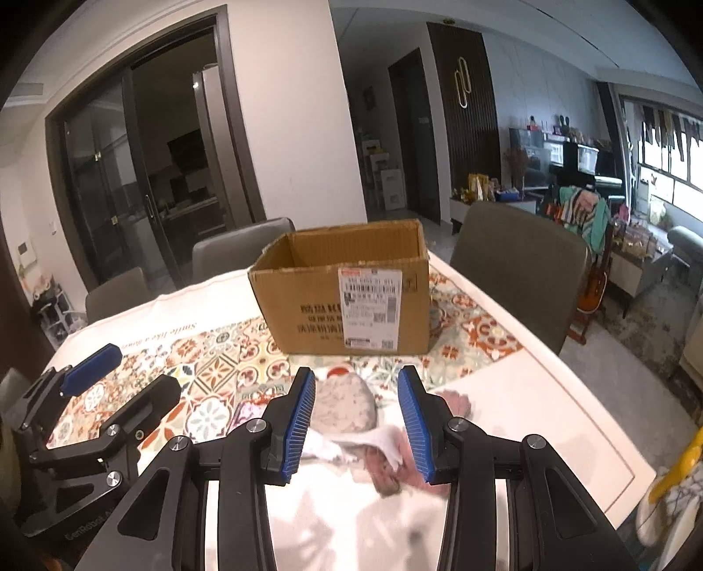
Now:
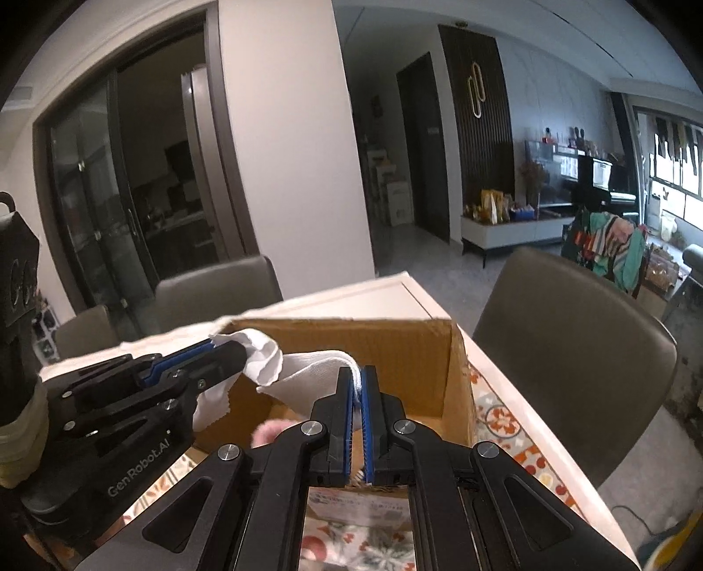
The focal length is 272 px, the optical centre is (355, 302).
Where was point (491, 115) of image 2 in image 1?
[477, 105]
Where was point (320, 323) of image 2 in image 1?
[344, 227]
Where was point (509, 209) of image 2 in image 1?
[494, 191]
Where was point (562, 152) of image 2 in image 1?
[551, 139]
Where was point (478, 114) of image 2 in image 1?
[464, 105]
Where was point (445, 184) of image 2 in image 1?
[435, 170]
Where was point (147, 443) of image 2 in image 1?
on the gripper
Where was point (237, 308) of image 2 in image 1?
hidden
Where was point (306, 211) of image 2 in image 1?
[310, 192]
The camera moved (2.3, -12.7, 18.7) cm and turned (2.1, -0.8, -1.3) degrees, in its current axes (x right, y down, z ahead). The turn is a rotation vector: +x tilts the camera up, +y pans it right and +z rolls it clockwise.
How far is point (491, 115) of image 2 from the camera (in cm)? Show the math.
Same point in image 1: (477, 105)
Lens distortion: too large to triangulate
Depth ~ 184.0 cm
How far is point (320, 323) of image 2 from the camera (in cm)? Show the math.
Same point in image 1: (344, 227)
Lens distortion: small
With the camera's turn undone = (344, 227) rotated by (-2.1, 0.8, 1.3) degrees = (349, 237)
Parallax in y = 237 - 323 = -86 px
Pixels from centre = 237 - 302 = -65 px
Depth = (focal length * move down - pixels from centre * move ahead) / parallax = (272 * (-12.7) - (-65) * 18.7) / (-86) = (-3454.4 - (-1215.5)) / (-86) = -2238.9 / (-86) = 26.0 cm
